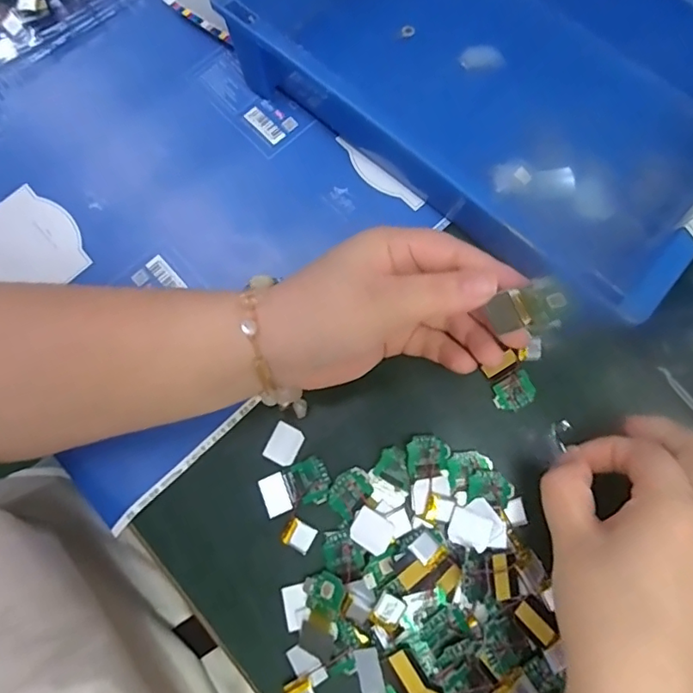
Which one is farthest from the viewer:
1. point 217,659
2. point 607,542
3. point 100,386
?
point 217,659

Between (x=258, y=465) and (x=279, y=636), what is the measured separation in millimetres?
89

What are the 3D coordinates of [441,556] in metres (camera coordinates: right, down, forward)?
(0.050, 0.108, 0.290)

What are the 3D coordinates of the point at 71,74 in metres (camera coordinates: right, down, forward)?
(-0.197, -0.196, 0.383)

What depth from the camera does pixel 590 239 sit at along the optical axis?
31.6 centimetres

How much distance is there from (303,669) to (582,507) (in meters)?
0.170

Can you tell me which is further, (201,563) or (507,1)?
(507,1)

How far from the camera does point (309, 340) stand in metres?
0.256

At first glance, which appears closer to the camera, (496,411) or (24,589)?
(24,589)

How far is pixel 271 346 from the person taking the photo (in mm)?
260

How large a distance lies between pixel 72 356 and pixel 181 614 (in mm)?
191

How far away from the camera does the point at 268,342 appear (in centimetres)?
26.1

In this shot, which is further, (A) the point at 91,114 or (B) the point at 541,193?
(A) the point at 91,114

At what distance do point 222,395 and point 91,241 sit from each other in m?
0.153

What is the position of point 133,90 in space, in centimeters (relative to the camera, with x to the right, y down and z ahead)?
(-15.0, -18.1, 37.4)

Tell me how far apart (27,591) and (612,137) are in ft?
1.366

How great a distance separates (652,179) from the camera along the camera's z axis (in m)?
0.343

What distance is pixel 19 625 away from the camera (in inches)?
9.01

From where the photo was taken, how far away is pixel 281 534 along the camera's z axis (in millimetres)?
315

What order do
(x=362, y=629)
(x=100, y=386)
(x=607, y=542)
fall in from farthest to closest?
1. (x=362, y=629)
2. (x=100, y=386)
3. (x=607, y=542)

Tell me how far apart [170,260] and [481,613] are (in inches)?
10.75

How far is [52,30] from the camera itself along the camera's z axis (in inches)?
14.70

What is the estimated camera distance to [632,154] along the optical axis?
34.8cm
